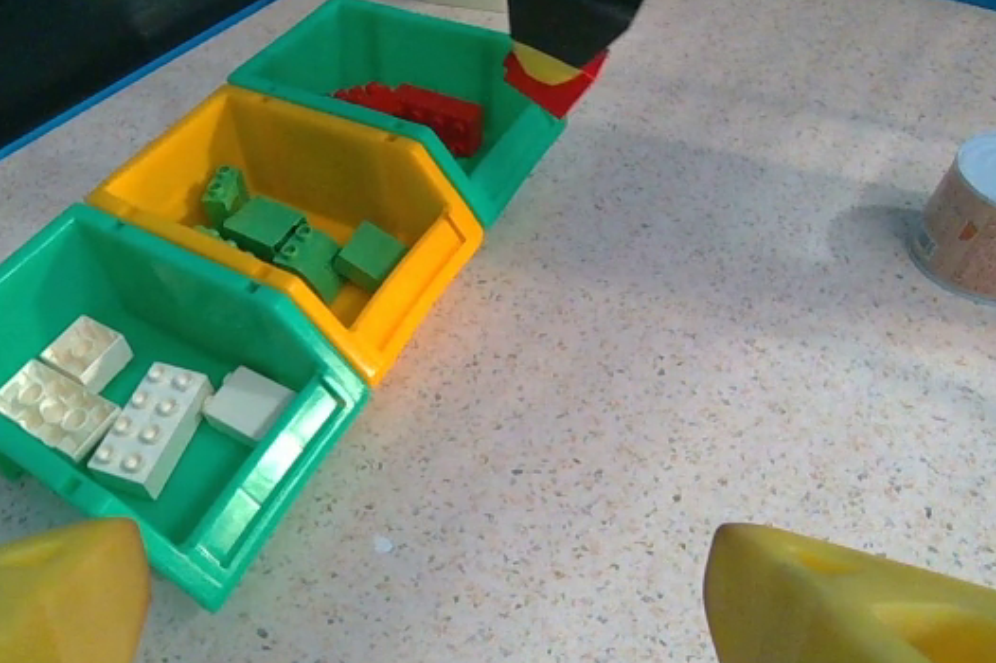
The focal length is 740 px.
Operator: How close are the fingertips to the yellow-orange bin seen at <423, 304>, distance-wise?
A. 0.619 meters B. 0.297 meters C. 1.290 meters
Robot: B
